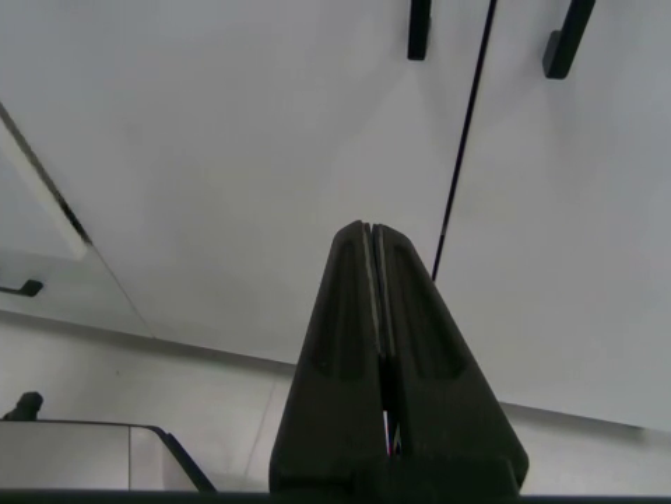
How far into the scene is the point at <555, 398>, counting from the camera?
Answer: About 57 cm.
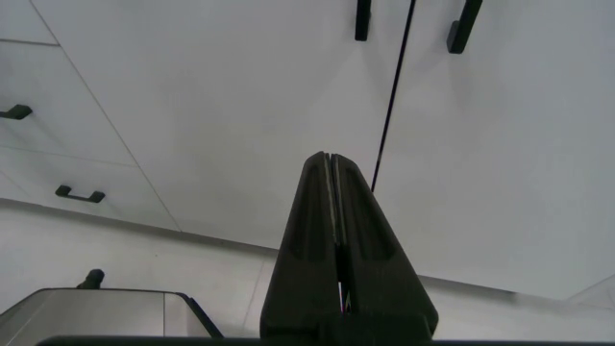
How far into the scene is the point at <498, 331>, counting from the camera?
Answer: About 63 cm.
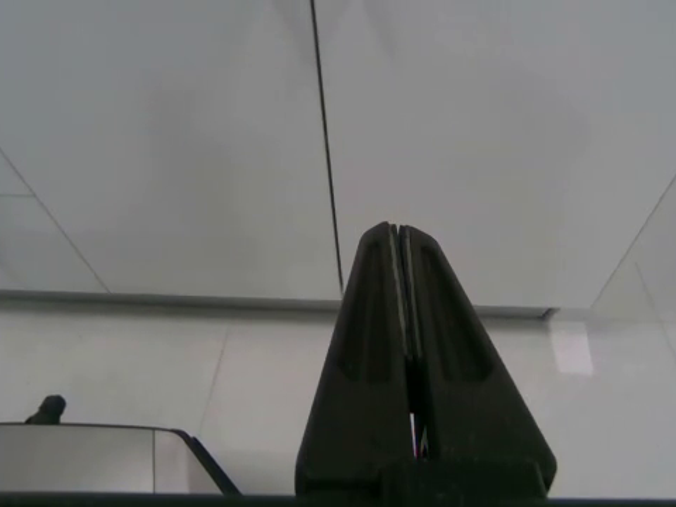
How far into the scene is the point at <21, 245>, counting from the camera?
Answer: About 67 cm.
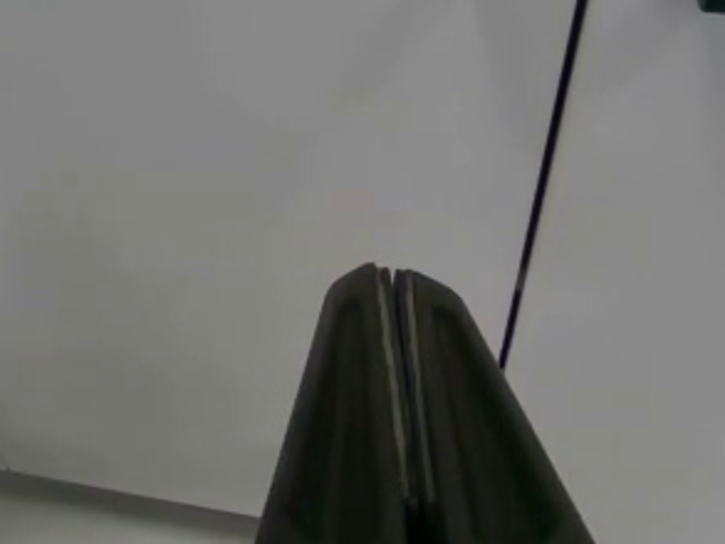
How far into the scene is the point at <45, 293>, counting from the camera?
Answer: About 45 cm.
